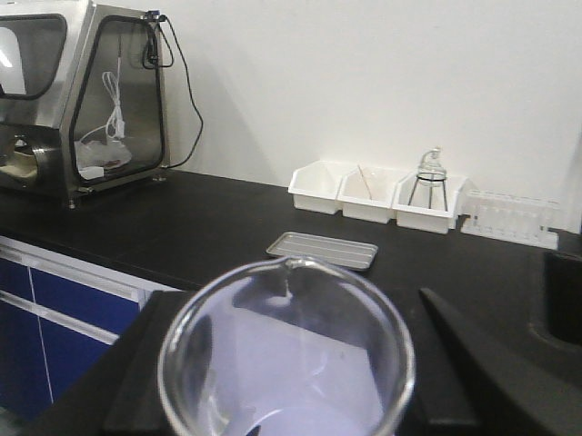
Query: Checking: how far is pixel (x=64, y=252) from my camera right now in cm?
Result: 105.2 cm
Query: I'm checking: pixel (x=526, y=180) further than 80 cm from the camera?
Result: yes
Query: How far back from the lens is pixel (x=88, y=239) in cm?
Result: 108.3 cm
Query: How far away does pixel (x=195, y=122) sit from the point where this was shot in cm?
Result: 169.9 cm
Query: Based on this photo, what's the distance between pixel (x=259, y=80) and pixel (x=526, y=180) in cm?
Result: 89.1 cm
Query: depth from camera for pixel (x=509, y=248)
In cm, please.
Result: 109.7 cm
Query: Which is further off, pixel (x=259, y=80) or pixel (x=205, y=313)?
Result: pixel (x=259, y=80)
